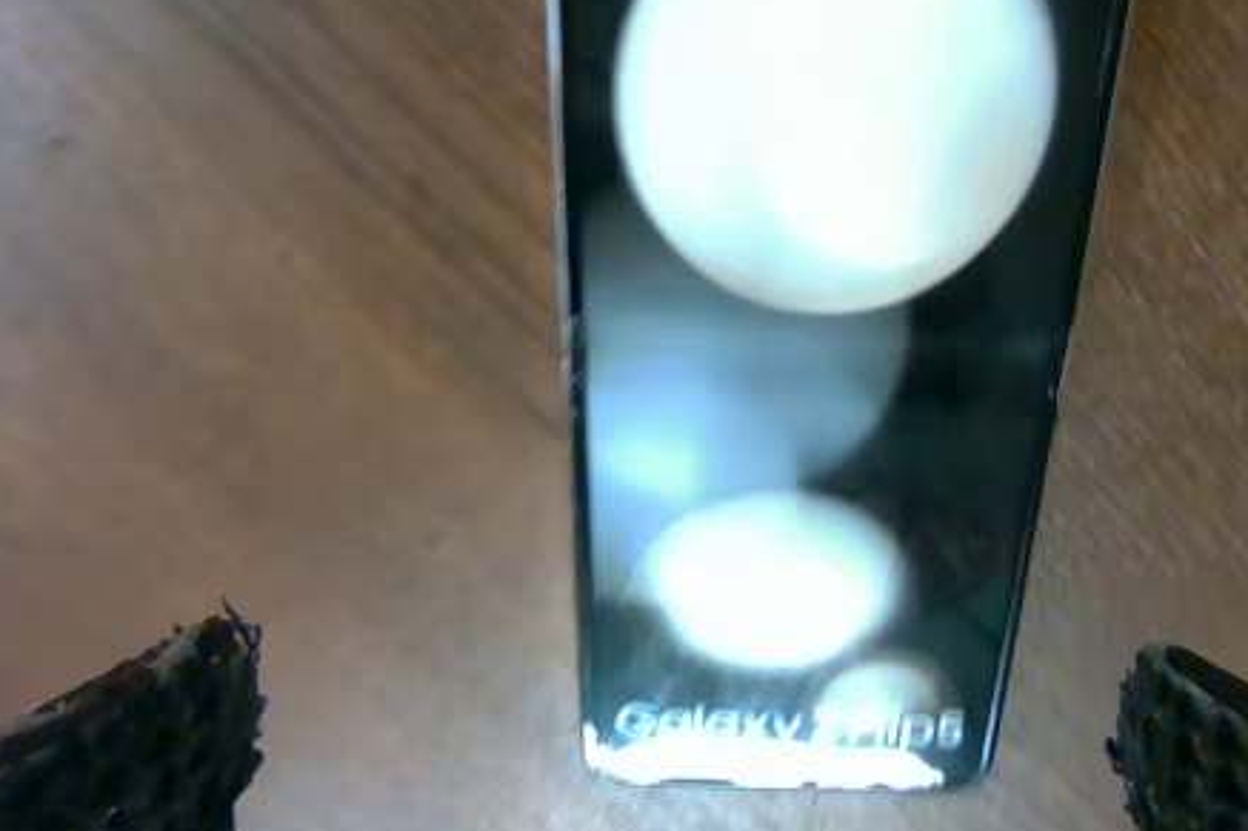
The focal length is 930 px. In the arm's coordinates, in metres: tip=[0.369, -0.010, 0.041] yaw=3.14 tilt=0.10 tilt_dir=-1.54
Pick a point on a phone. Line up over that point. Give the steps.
Phone: pixel (835, 12)
Going straight down, the gripper lands at: (702, 467)
Offset right in the image ≈ 0.017 m
Offset up in the image ≈ 0.065 m
Image right, in the arm's axes = (cos(yaw), sin(yaw)) = (cos(3.14), sin(3.14)) = (-1.000, 0.002)
Image up, in the arm's axes = (-sin(yaw), cos(yaw)) = (-0.002, -1.000)
Move = offset right × image right + offset up × image up = 0.017 × (-1.000, 0.002) + 0.065 × (-0.002, -1.000) = (-0.017, -0.065) m
New position = tip + move = (0.369, -0.010) + (-0.017, -0.065) = (0.352, -0.075) m
Distance to move = √((-0.017)² + (-0.065)²) = 0.067 m
Already lined up (within 0.02 m)? 0.067 ≥ 0.02, so no
